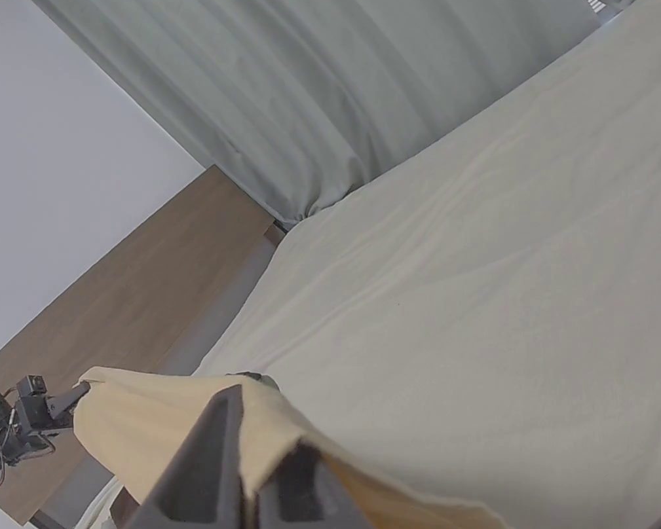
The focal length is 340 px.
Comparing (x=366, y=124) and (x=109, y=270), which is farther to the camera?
(x=366, y=124)

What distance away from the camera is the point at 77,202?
1.02 meters

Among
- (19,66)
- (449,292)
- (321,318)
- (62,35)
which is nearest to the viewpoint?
(449,292)

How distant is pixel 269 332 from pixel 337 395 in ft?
1.28

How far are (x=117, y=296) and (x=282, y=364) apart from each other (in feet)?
2.16

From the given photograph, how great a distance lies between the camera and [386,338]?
575 millimetres

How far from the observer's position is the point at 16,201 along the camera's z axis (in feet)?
2.80

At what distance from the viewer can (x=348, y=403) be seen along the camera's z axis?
20.30 inches

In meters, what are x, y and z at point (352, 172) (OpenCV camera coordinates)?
(0.090, -0.349, 1.290)

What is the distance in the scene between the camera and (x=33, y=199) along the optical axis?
2.961 feet

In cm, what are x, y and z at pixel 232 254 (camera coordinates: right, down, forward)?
(-40.0, -3.8, 136.8)

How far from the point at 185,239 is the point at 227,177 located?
1.317 ft

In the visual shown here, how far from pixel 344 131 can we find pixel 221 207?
0.62 metres

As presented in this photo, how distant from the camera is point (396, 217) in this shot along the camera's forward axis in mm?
892

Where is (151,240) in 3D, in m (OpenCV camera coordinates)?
(-0.656, -0.077, 1.134)

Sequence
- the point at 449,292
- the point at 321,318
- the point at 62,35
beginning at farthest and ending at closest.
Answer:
the point at 62,35
the point at 321,318
the point at 449,292

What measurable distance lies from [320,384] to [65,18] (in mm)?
1921

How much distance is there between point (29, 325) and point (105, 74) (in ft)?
4.11

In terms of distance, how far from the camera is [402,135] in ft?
3.78

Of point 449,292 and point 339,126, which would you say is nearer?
point 449,292

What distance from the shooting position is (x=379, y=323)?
2.021 ft

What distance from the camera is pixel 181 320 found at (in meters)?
1.12

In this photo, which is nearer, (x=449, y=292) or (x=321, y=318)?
(x=449, y=292)
